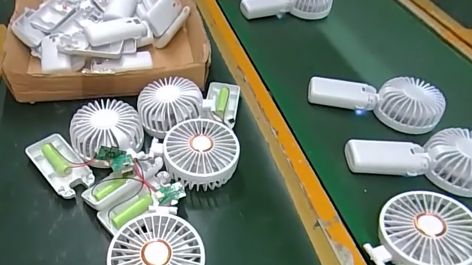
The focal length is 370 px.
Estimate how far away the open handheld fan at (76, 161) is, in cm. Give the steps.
Endpoints: (45, 179), (137, 111)
Physical size ≈ 13.5 cm
Size in pixels = sqrt((137 - 45)^2 + (179 - 111)^2) = 114 px
Distance = focal length * physical size / size in pixels = 370 * 13.5 / 114 = 43.8 cm
